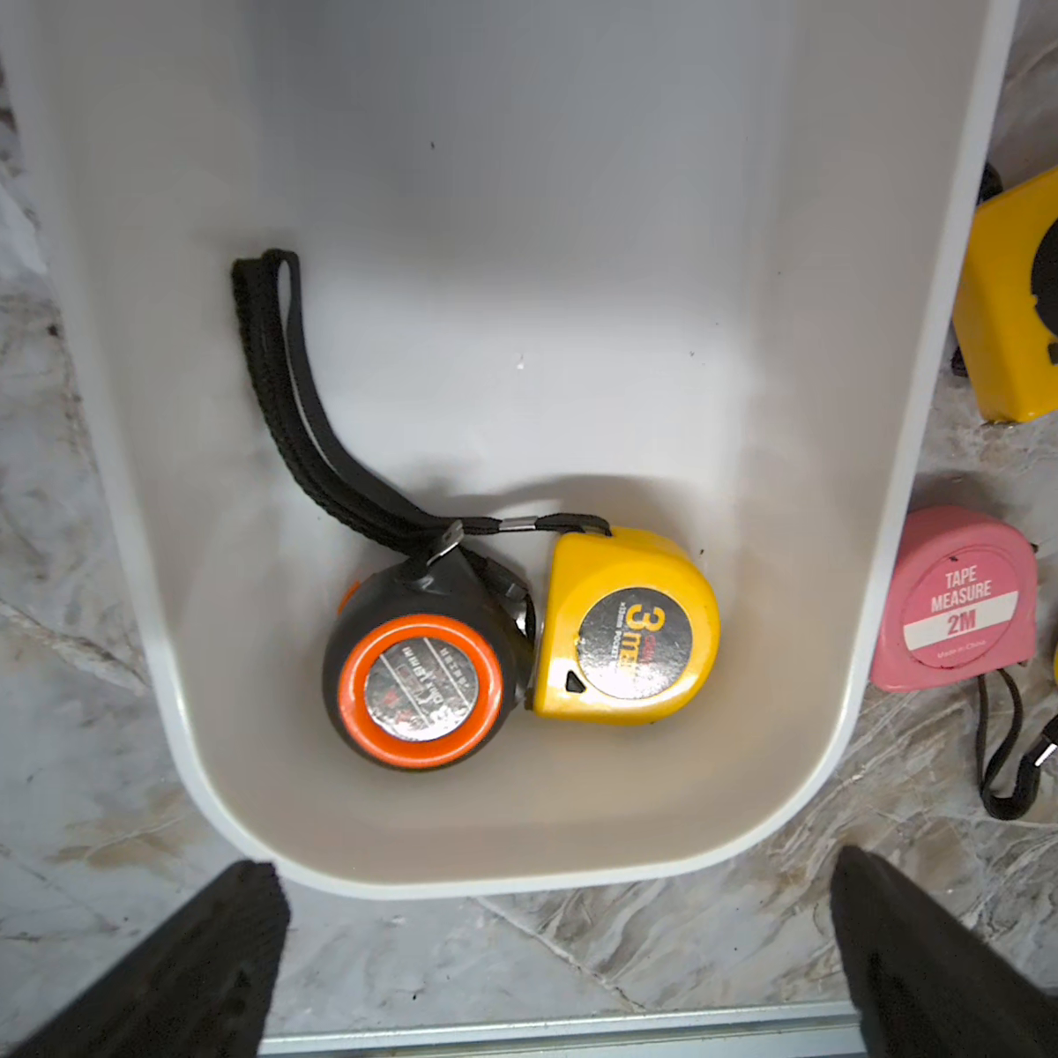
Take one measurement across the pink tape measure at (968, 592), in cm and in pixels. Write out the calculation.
True size ≈ 5.7 cm
Edge pixels: (947, 684), (986, 516)
Size in the image = sqrt((986 - 947)^2 + (684 - 516)^2) = 172 px
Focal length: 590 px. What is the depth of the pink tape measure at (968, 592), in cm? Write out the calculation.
Distance = focal length * true size / size in the image = 590 * 5.7 / 172 = 19.6 cm
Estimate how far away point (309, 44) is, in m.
0.14
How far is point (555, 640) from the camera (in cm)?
17.7
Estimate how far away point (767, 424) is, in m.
0.18
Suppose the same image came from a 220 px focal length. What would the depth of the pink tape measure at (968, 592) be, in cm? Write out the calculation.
Distance = focal length * true size / size in the image = 220 * 5.7 / 172 = 7.3 cm
